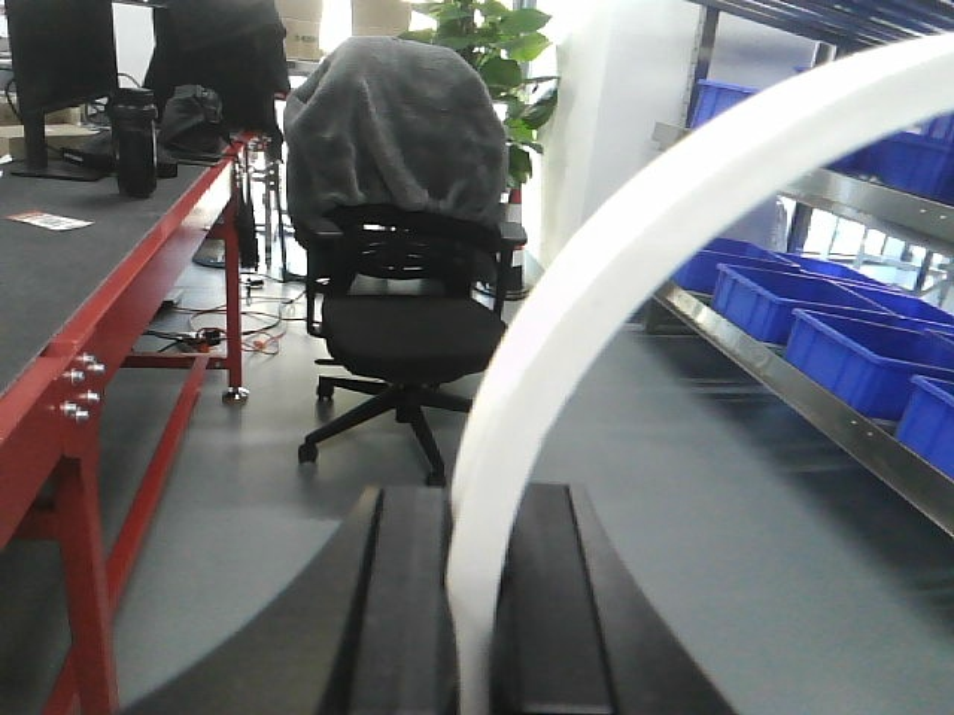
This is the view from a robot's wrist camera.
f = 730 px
the black bottle at pixel 136,142 max extent ... 21 cm
far object the PVC pipe at pixel 671,216 vs the black bottle at pixel 136,142 ... the black bottle
